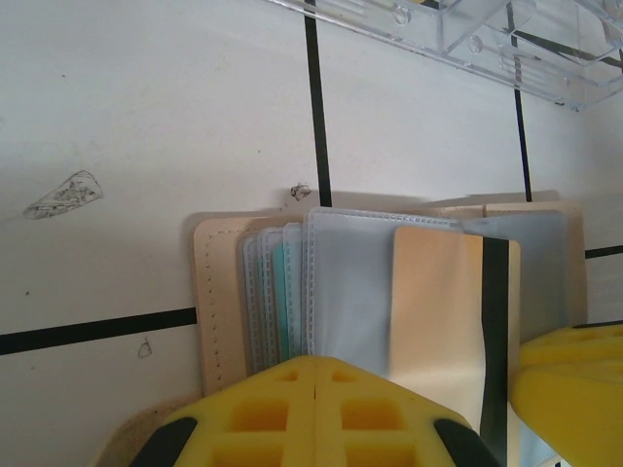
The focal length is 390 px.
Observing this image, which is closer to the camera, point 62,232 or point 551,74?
point 62,232

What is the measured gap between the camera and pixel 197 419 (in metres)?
0.064

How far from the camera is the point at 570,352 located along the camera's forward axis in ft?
0.411

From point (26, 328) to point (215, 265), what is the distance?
0.132 ft

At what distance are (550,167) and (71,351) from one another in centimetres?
18.9

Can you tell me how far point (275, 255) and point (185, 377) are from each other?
36mm

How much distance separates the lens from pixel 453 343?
119 mm

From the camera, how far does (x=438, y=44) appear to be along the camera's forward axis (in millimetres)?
139

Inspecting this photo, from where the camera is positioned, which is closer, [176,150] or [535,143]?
[176,150]

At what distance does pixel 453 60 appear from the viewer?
14.3 centimetres

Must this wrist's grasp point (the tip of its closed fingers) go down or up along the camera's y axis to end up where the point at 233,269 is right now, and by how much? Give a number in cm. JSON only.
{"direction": "up", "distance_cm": 2.6}

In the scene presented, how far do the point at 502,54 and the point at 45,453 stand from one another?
0.643 feet

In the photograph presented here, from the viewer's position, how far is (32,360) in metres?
0.078

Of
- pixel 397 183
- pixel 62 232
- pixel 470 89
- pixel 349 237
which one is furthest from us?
pixel 470 89

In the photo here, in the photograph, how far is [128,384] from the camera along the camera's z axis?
8.5 centimetres

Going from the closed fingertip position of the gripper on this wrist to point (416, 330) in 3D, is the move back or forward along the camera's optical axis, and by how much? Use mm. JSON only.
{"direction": "forward", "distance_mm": 19}

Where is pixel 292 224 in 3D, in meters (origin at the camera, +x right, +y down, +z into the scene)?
(-0.005, -0.003, 0.103)

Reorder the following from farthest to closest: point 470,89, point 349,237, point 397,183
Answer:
1. point 470,89
2. point 397,183
3. point 349,237

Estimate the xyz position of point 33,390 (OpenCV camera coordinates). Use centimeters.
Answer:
(-5.6, 3.1, 7.7)

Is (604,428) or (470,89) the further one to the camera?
(470,89)

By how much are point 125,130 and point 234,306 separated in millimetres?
49

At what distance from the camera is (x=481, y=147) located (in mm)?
148

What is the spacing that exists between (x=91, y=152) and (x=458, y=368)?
118 millimetres

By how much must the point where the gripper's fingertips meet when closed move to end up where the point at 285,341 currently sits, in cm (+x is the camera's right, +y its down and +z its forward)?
(-0.7, -0.7, 0.4)

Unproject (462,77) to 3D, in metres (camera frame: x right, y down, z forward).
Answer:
(0.059, -0.061, 0.146)

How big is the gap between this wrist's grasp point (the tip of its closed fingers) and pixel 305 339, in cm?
0.9

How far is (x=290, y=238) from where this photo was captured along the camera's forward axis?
0.098 m
